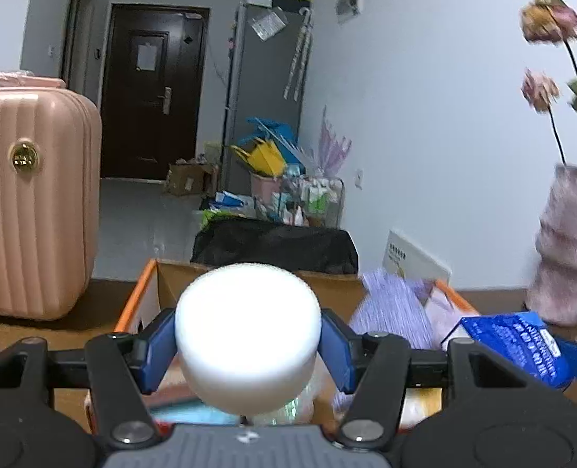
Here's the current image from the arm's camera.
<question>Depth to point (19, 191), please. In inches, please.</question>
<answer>Approximately 11.3 in</answer>
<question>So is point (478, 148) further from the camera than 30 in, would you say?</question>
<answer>Yes</answer>
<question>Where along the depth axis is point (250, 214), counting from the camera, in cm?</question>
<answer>Approximately 267.4 cm</answer>
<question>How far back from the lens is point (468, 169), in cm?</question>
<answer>Approximately 107.0 cm</answer>
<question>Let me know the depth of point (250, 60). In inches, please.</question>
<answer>Approximately 105.0 in</answer>
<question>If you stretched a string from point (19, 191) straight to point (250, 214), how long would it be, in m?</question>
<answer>Approximately 2.390 m</answer>
